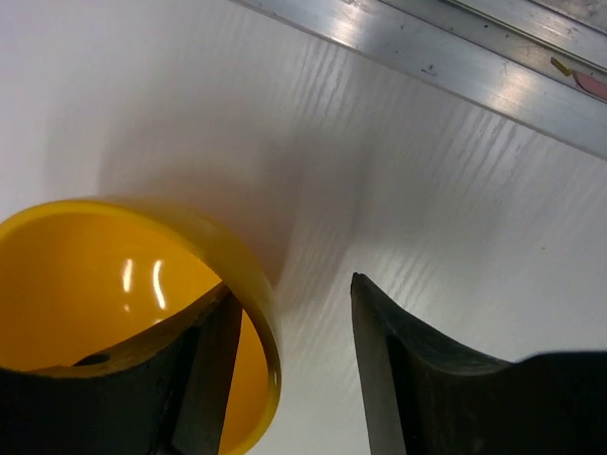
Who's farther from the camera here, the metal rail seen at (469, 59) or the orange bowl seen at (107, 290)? the orange bowl
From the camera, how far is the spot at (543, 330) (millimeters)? 166mm
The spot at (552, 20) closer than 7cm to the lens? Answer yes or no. no
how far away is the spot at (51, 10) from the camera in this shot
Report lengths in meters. 0.15m
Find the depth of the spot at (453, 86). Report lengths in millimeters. 145mm
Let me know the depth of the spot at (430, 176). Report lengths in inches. 6in
